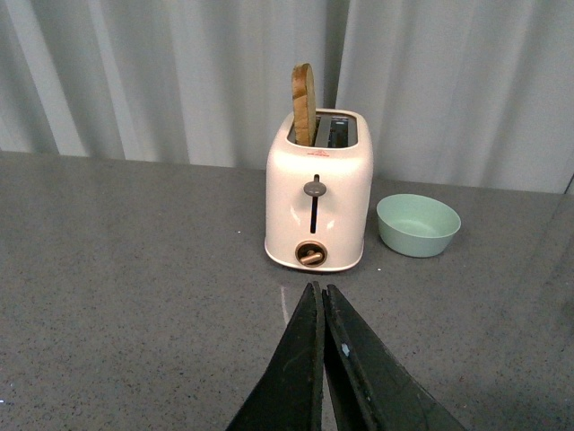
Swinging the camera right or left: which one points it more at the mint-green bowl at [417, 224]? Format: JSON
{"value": "right"}
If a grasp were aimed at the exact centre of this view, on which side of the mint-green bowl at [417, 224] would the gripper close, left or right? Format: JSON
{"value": "left"}
